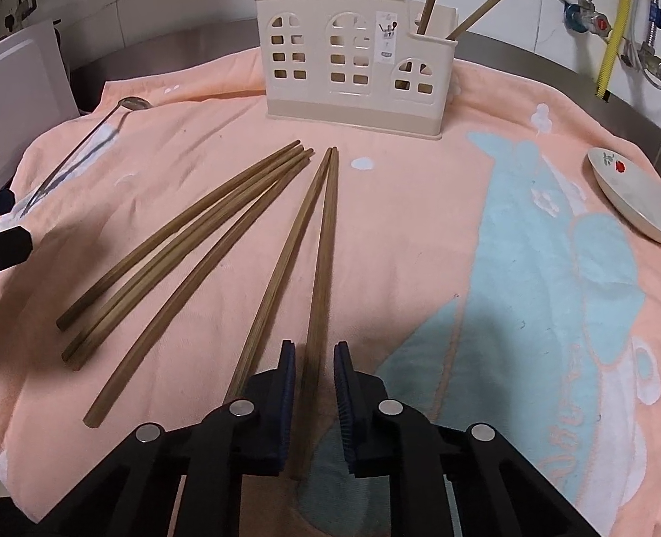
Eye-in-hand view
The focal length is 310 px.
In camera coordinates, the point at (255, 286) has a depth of 6.2in.
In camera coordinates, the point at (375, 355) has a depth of 5.2in.
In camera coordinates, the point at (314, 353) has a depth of 5.2in.
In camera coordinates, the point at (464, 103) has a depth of 13.2in.
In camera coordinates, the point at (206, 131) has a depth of 11.2in.
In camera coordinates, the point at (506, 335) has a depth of 5.4in.
